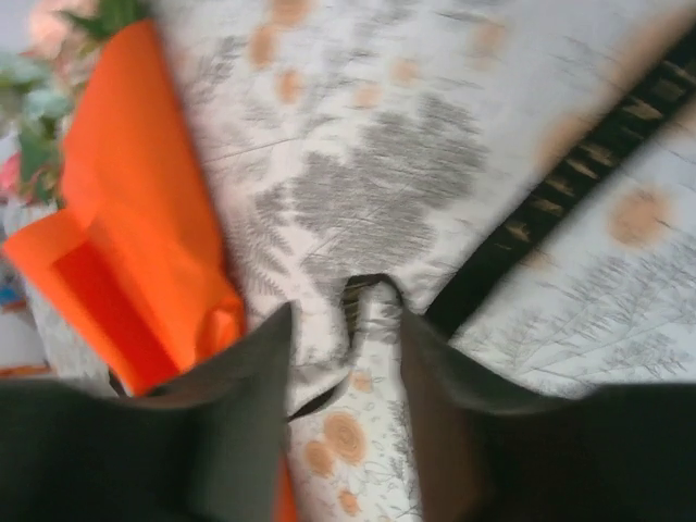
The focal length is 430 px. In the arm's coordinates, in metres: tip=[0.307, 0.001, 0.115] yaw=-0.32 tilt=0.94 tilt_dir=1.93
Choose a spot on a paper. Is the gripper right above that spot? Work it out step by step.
Paper: at (140, 218)
Spot straight below the gripper: (473, 269)
Error right in the image ≈ -0.251 m
Error up in the image ≈ 0.016 m
Image right, in the arm's axes = (cos(yaw), sin(yaw)) = (cos(-0.32), sin(-0.32)) = (0.949, -0.315)
Image up, in the arm's axes = (-sin(yaw), cos(yaw)) = (0.315, 0.949)
Move = error right × image right + error up × image up = -0.251 × (0.949, -0.315) + 0.016 × (0.315, 0.949) = (-0.233, 0.094) m
Goal = tip + move = (0.307, 0.001) + (-0.233, 0.094) = (0.074, 0.095) m
Length of the move = √((-0.233)² + 0.094²) = 0.251 m
Lined up (within 0.02 m)? 0.251 ≥ 0.02, so no
